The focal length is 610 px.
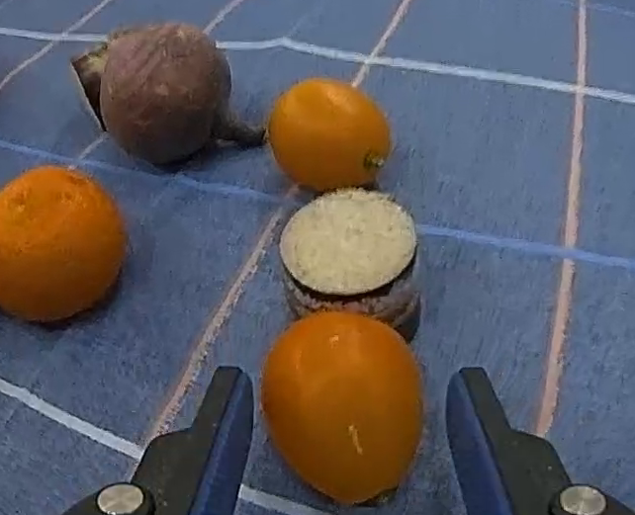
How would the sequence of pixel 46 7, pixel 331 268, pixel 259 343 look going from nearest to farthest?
pixel 331 268 < pixel 259 343 < pixel 46 7

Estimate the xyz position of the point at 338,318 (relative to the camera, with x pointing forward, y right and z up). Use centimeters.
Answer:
(12.7, 0.4, -1.3)

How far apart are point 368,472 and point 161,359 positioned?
6.9cm

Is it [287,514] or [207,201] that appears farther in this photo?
[207,201]

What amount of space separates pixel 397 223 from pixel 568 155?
0.090 m

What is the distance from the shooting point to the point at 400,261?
5.40 inches

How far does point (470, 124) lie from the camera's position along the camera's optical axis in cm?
21.4

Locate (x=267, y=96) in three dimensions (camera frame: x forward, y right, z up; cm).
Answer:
(23.7, -2.0, 6.4)

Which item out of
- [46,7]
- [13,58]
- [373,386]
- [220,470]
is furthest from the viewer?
[46,7]

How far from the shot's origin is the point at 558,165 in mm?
194

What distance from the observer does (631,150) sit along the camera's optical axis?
19.5 centimetres

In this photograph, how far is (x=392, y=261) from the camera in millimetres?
137

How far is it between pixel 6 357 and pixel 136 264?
50 millimetres

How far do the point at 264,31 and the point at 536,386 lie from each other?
21.0 cm

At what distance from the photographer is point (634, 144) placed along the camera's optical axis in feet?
0.646

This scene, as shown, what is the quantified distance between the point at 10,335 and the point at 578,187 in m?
0.185

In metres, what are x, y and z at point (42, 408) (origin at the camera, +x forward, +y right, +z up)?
(0.149, -0.075, -0.042)

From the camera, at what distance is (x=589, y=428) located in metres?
0.130

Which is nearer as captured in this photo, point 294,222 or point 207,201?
point 294,222

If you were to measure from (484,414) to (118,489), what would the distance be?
0.060 meters

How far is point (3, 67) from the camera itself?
288mm

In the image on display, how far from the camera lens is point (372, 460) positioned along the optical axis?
0.376 ft
